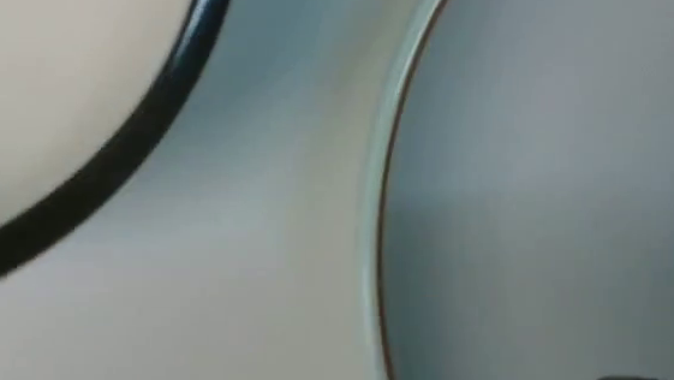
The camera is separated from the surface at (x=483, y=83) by 20 cm.
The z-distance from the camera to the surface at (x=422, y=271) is 19 cm.
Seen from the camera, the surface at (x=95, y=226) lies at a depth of 18 cm.
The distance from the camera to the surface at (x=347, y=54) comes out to 20 cm.
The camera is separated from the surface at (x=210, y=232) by 19 cm.
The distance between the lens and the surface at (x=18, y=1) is 15 cm.
